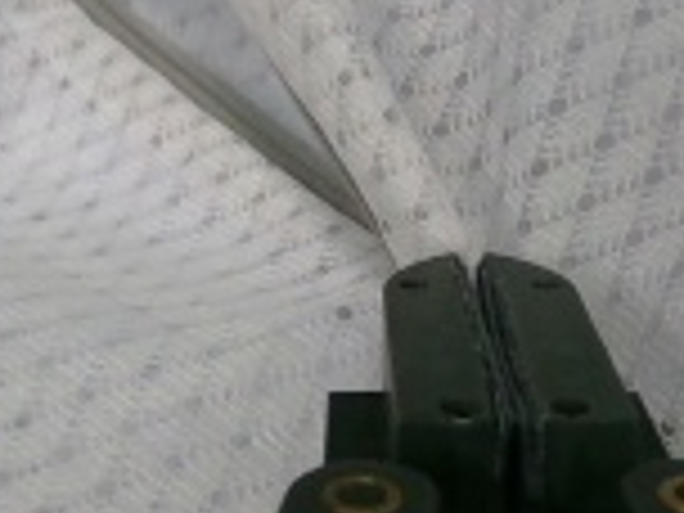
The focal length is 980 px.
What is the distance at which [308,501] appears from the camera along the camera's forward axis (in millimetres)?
69

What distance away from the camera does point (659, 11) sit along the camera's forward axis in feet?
0.498

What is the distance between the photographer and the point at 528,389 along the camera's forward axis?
82 millimetres

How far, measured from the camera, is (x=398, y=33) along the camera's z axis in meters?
0.156

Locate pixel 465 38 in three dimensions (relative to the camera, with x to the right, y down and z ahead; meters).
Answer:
(0.020, -0.035, 0.159)

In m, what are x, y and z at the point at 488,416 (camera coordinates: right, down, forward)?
(0.012, 0.013, 0.078)

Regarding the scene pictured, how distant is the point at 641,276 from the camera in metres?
0.143

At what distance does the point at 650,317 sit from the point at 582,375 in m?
0.061

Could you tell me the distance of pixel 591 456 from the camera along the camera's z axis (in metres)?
0.077

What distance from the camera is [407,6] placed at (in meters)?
0.159

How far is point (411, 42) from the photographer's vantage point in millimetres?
157

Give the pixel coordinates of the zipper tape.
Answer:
[177,78]
